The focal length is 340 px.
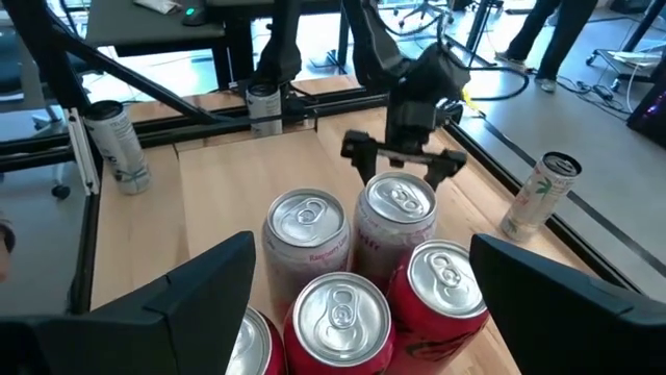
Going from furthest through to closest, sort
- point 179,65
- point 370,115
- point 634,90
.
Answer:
1. point 634,90
2. point 179,65
3. point 370,115

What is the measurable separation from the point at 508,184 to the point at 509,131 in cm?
195.0

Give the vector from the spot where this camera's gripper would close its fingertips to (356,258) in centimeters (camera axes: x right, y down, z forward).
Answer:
(0.4, 4.3, 17.8)

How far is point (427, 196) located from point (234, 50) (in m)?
0.987

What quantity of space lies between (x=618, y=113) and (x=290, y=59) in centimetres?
311.2

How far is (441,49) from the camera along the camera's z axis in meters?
0.472

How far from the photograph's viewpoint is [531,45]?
10.078 ft

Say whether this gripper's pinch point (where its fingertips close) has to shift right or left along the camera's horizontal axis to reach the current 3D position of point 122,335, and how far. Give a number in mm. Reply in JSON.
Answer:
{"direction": "left", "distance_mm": 42}

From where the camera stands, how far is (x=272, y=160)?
18.17 inches

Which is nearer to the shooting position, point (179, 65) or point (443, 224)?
point (443, 224)

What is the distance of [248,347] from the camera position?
0.170m

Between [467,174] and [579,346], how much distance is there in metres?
0.669

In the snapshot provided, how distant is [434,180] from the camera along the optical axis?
0.498 metres

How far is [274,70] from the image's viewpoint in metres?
0.666

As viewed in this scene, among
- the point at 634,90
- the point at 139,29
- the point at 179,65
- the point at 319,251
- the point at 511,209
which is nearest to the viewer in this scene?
the point at 319,251

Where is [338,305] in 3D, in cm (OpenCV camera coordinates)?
(-0.1, 6.7, 18.9)

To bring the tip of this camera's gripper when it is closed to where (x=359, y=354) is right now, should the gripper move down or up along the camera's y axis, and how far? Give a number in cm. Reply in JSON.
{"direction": "down", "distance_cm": 6.7}

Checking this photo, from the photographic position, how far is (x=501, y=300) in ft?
0.296

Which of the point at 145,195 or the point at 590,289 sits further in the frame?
the point at 145,195

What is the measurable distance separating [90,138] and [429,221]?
0.644m

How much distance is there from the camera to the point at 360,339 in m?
0.177

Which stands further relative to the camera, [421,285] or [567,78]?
[567,78]

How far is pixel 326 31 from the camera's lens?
313.0cm

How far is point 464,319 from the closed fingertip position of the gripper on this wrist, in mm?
116

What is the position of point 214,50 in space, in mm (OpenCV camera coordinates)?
(-386, -420, 1035)

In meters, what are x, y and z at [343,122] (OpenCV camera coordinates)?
(0.010, -0.153, 0.802)

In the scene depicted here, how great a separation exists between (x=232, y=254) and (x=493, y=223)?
603mm
